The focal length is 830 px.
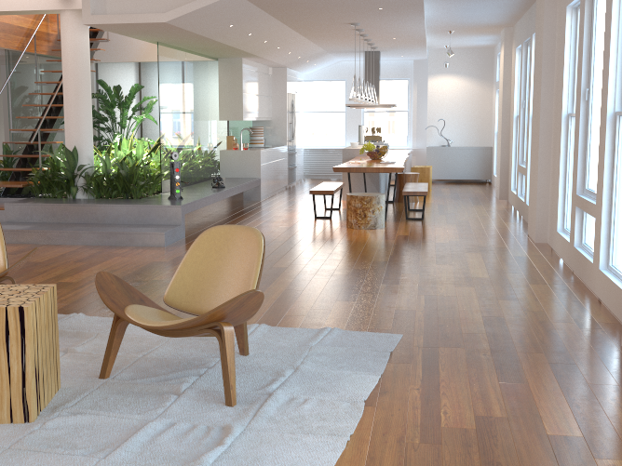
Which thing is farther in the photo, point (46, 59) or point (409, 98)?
point (409, 98)

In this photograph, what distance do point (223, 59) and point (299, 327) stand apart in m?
8.66

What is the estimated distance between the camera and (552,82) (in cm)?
851

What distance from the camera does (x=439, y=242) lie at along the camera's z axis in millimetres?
8794

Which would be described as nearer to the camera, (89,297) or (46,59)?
(89,297)

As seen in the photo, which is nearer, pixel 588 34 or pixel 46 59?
pixel 588 34

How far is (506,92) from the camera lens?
13145 mm

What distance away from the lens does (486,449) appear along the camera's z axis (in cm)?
328

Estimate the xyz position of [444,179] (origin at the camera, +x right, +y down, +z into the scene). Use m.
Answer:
(2.72, -1.10, 16.92)

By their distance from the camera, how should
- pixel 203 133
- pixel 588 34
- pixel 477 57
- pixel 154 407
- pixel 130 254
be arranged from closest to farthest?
pixel 154 407 → pixel 588 34 → pixel 130 254 → pixel 203 133 → pixel 477 57

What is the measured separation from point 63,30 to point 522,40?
615 cm

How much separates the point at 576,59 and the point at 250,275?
4.94 m

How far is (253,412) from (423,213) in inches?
289

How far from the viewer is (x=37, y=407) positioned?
3588 mm

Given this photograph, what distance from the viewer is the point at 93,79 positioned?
1401cm

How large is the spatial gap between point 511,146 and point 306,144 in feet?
20.9

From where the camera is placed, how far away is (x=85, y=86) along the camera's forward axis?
9.70 metres

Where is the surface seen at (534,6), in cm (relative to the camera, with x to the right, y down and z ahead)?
(275, -278, 1025)

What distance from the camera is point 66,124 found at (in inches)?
384

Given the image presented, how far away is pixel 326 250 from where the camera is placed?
27.0 feet

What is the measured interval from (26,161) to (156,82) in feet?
12.2

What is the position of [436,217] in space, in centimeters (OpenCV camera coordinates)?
(166, -21, 1104)

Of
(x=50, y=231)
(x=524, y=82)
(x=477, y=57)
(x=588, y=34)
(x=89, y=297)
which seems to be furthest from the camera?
(x=477, y=57)
